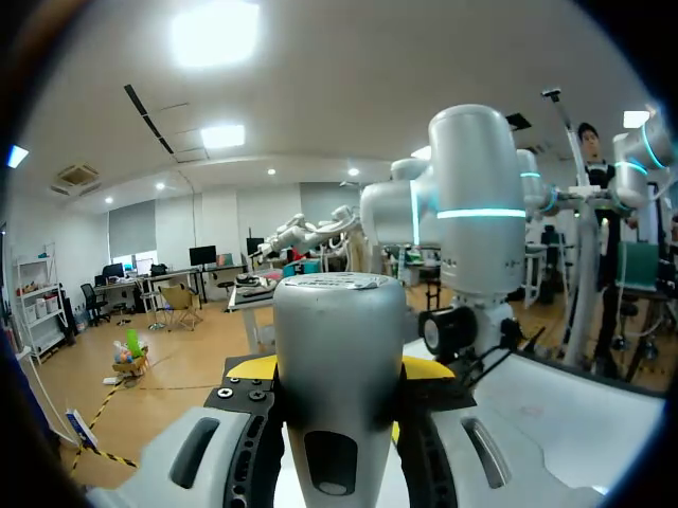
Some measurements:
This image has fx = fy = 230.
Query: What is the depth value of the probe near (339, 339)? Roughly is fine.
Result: I'd say 7cm.
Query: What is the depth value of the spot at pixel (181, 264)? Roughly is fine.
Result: I'd say 401cm.
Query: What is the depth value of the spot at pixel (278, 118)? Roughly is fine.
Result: I'd say 228cm.
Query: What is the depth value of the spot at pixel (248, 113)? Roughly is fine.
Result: I'd say 202cm.
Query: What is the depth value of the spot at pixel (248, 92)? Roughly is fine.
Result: I'd say 162cm.
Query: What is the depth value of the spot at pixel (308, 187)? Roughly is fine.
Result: I'd say 499cm.
